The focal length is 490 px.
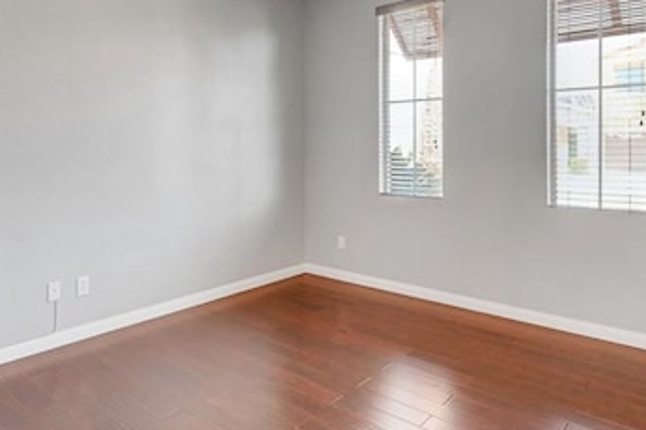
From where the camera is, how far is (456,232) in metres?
4.16

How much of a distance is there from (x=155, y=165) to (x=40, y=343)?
142 cm

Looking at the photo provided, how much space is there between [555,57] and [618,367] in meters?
2.08

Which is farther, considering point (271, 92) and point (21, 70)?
point (271, 92)

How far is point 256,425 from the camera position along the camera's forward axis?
2.48m

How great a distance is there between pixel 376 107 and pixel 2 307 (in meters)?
3.32

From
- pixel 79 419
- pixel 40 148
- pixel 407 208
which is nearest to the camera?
pixel 79 419

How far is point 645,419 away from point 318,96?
3634mm

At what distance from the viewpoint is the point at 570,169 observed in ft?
11.6

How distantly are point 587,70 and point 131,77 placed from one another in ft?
10.8

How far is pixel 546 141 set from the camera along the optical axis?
3579mm

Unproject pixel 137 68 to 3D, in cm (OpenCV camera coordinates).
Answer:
(-141, -112, 350)

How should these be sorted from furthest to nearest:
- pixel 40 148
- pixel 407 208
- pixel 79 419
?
pixel 407 208 → pixel 40 148 → pixel 79 419

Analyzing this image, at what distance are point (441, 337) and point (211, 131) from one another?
246cm

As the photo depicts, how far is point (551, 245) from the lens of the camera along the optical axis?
367cm

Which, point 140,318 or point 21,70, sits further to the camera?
point 140,318

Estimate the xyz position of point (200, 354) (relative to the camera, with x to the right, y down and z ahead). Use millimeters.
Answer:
(-790, 860, 3235)

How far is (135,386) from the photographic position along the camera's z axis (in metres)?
2.81

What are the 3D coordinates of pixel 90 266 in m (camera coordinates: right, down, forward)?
(-1.63, 0.34, 3.42)

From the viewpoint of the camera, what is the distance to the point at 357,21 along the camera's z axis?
15.0ft

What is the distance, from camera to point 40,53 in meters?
2.96

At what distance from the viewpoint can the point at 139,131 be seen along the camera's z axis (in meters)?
3.60
